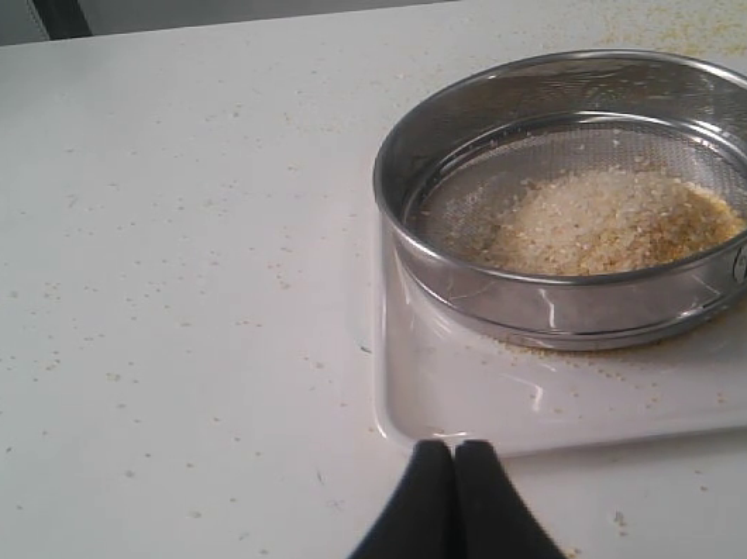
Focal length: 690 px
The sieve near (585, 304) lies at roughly 28.1 centimetres from the camera.
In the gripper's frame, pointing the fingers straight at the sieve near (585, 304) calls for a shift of 5.7 centimetres to the right and 2.6 centimetres down.
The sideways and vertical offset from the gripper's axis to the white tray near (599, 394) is 6.6 centimetres to the right and 6.9 centimetres down.
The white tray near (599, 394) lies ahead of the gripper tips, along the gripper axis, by 16.6 centimetres.
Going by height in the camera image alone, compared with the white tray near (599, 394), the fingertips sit lower.
